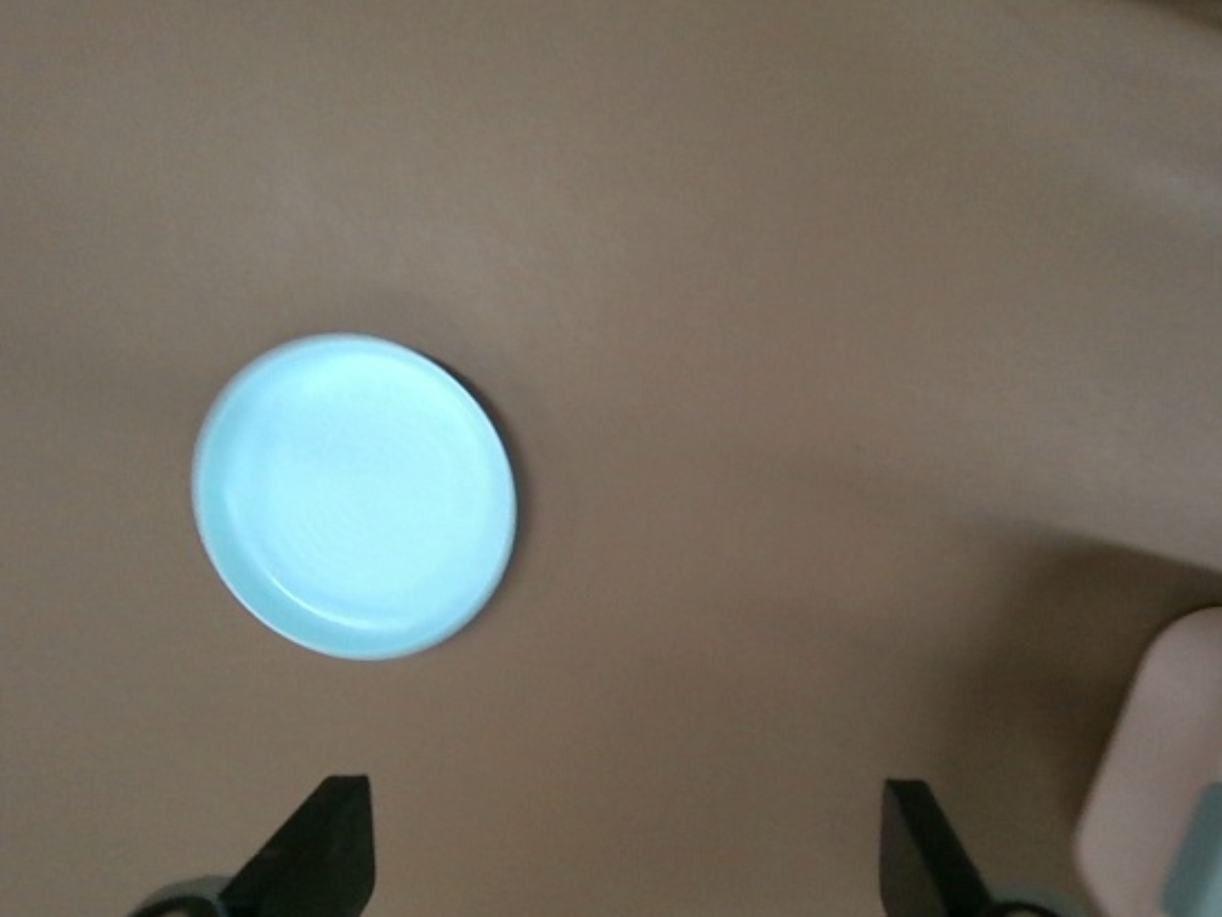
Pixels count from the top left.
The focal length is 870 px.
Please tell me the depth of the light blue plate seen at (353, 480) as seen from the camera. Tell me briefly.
The light blue plate seen at (353, 480) appears at a camera distance of 50.2 centimetres.
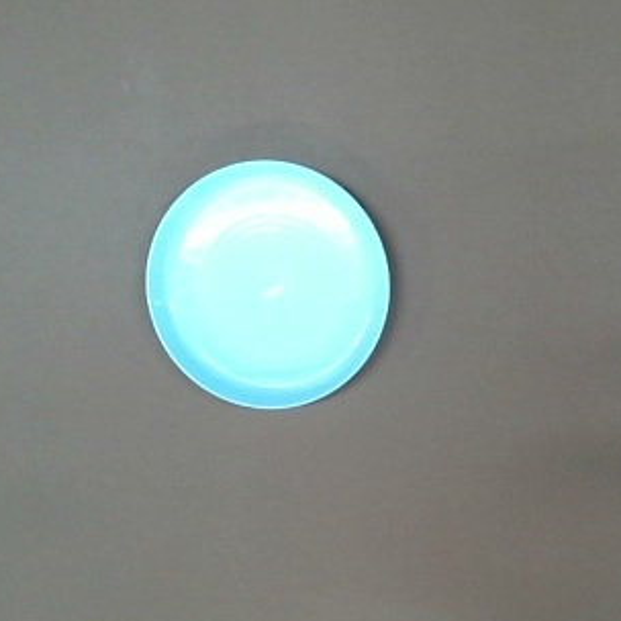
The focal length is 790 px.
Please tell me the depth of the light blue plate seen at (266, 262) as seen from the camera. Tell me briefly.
The light blue plate seen at (266, 262) appears at a camera distance of 60.0 centimetres.
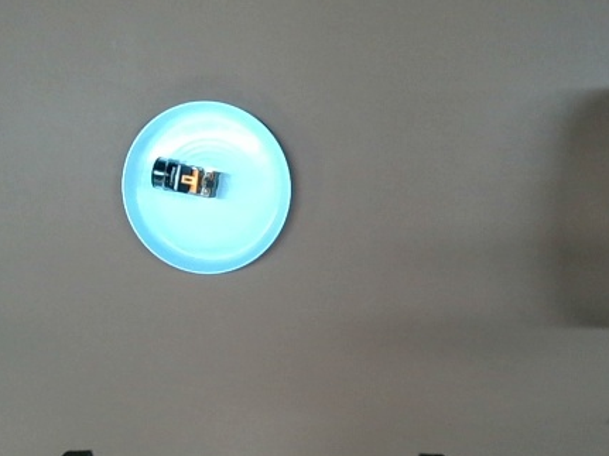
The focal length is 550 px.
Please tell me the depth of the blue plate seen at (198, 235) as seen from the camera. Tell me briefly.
The blue plate seen at (198, 235) appears at a camera distance of 61.5 centimetres.
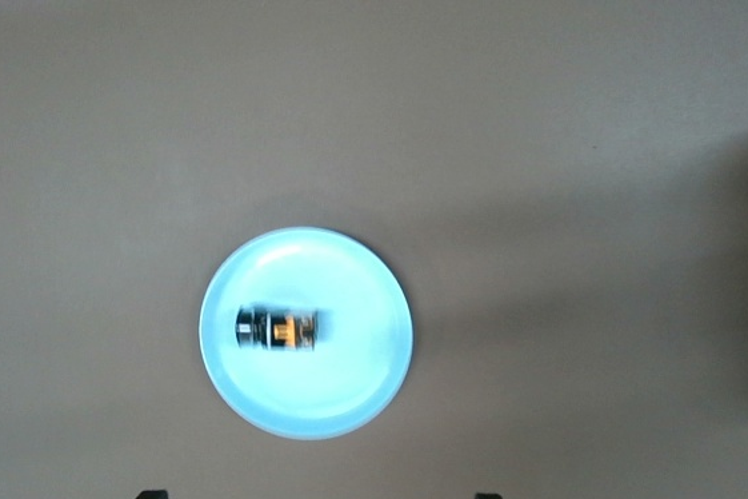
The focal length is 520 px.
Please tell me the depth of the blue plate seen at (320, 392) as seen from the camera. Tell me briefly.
The blue plate seen at (320, 392) appears at a camera distance of 47.1 centimetres.
